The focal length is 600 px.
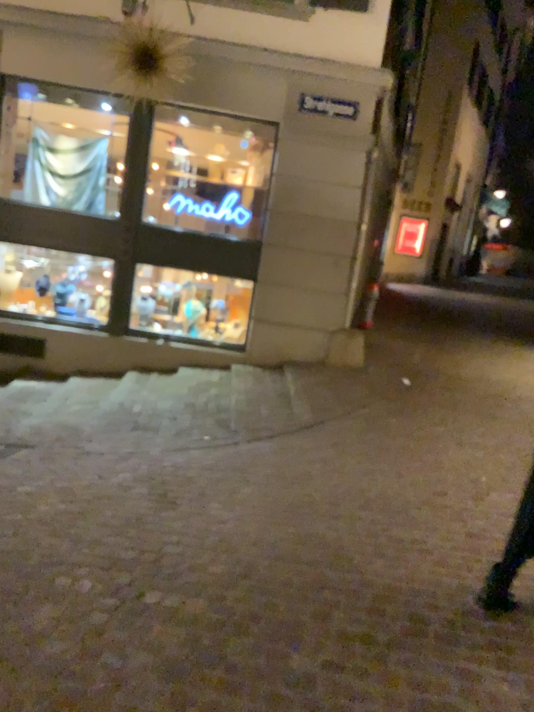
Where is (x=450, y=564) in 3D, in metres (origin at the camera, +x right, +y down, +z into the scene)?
(0.88, 1.04, 2.86)

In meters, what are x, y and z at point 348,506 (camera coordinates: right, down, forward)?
(0.49, 0.94, 3.57)

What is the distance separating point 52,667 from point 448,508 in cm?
236

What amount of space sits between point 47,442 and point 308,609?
3.07m

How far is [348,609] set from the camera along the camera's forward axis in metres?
2.44

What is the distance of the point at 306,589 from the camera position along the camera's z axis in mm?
2586

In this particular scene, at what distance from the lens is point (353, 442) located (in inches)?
192

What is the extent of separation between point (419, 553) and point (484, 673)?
0.89 meters

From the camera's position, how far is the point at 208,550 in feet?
9.59

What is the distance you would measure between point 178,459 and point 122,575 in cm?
180

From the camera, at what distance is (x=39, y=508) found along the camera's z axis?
11.1 feet

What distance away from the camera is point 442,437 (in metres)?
4.99

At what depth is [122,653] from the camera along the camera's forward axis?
211cm

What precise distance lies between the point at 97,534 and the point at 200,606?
34.8 inches

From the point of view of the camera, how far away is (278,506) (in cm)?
355

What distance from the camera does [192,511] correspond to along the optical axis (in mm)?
3420

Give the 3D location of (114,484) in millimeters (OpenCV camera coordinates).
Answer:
(-979, 874, 3852)
